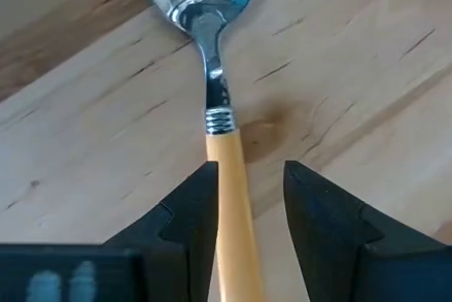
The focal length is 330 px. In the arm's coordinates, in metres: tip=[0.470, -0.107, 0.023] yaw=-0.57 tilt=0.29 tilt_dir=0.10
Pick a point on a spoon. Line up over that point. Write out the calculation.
Spoon: pixel (221, 127)
Spot straight below the gripper: (238, 158)
Error right in the image ≈ -0.006 m
Error up in the image ≈ 0.013 m
Image right, in the arm's axes = (cos(yaw), sin(yaw)) = (cos(-0.57), sin(-0.57)) = (0.842, -0.540)
Image up, in the arm's axes = (-sin(yaw), cos(yaw)) = (0.540, 0.842)
Move = error right × image right + error up × image up = -0.006 × (0.842, -0.540) + 0.013 × (0.540, 0.842) = (0.002, 0.014) m
Goal = tip + move = (0.470, -0.107) + (0.002, 0.014) = (0.472, -0.093) m
Length of the move = √(0.002² + 0.014²) = 0.014 m
Lined up already (within 0.02 m)? 0.014 < 0.02, so yes
